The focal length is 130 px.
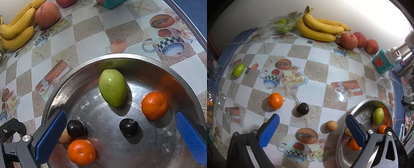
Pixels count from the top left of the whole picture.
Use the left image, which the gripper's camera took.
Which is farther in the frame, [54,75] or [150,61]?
[54,75]

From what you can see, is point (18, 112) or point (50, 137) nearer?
point (50, 137)

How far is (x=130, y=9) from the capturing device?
249 mm

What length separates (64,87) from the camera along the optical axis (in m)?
0.200

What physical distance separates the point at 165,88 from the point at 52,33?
11.63 inches

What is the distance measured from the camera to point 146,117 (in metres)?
0.173

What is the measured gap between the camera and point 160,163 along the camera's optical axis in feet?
0.473

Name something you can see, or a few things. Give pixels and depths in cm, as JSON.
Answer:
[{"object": "steel bowl", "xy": [161, 66], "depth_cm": 15.6}, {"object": "green fruit", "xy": [113, 90], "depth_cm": 16.8}]

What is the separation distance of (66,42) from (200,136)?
11.25 inches

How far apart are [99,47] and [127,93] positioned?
0.341 feet

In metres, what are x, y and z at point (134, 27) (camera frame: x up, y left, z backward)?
(0.109, -0.058, -0.228)

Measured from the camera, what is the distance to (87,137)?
192 millimetres

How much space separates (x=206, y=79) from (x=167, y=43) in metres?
0.092

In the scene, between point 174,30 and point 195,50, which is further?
point 174,30

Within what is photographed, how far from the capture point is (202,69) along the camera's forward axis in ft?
0.532

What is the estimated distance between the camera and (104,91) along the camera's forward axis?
0.571 feet

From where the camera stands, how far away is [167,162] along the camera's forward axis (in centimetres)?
14.1

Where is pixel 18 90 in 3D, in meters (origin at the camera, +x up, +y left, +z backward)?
(-0.021, 0.222, -0.282)
